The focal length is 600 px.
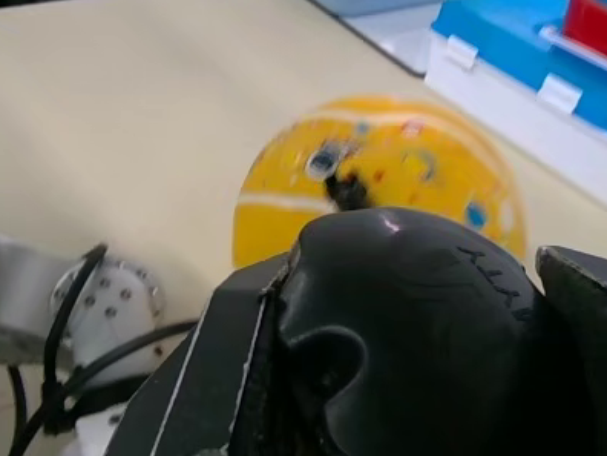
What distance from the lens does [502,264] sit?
0.079 meters

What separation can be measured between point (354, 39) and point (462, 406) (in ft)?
2.288

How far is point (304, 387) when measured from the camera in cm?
7.2

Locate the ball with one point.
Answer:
(379,181)

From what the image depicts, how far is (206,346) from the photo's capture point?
67 mm

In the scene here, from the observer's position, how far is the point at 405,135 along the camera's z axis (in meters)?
0.287

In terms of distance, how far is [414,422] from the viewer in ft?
0.217

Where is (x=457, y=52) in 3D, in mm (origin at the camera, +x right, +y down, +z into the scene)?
(151, -172, 580)

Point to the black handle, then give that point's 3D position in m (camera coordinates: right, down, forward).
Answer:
[408, 360], at (0.012, 0.015, 0.069)

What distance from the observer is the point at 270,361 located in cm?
7.1

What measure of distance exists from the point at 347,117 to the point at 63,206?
261 mm

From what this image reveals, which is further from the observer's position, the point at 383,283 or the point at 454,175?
the point at 454,175

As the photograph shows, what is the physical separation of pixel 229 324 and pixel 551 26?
0.603 m

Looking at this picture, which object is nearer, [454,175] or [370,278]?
[370,278]

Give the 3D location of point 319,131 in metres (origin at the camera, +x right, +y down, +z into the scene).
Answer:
(0.008, -0.048, 0.304)

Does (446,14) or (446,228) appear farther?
(446,14)

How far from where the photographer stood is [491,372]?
0.224 feet

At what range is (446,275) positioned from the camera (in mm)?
75

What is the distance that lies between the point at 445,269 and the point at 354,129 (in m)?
0.226
